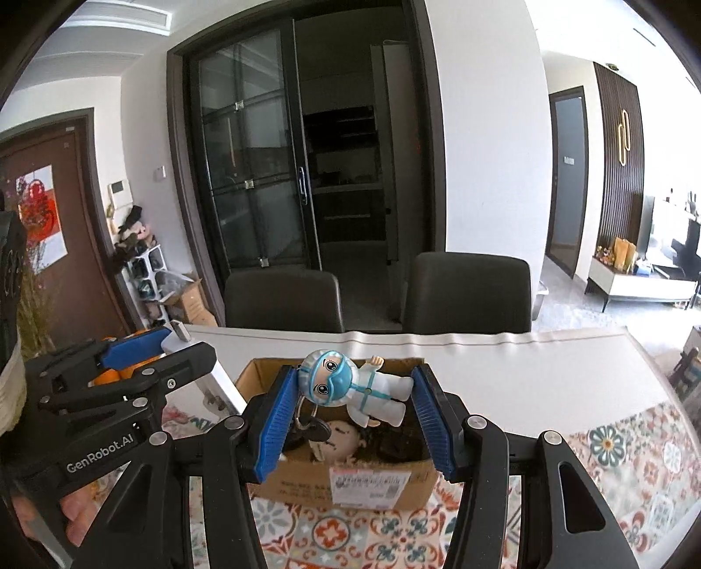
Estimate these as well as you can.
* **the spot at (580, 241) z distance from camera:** 2.0 meters
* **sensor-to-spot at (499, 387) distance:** 0.4 meters
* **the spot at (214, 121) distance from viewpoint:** 1.2 meters
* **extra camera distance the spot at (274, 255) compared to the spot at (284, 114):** 0.5 meters
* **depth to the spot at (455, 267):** 0.7 meters
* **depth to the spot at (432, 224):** 1.3 meters
